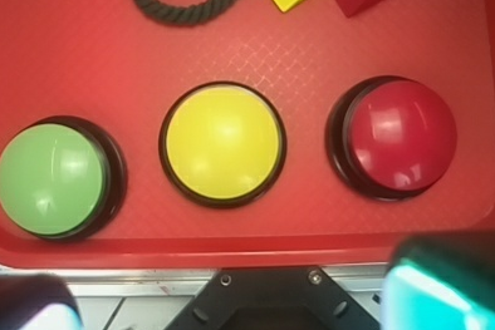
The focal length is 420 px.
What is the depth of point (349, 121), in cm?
27.5
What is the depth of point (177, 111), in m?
0.266
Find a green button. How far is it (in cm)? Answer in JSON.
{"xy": [50, 170], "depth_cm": 26.1}
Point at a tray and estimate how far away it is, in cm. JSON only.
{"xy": [55, 42], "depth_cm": 30.6}
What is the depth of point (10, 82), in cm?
30.3
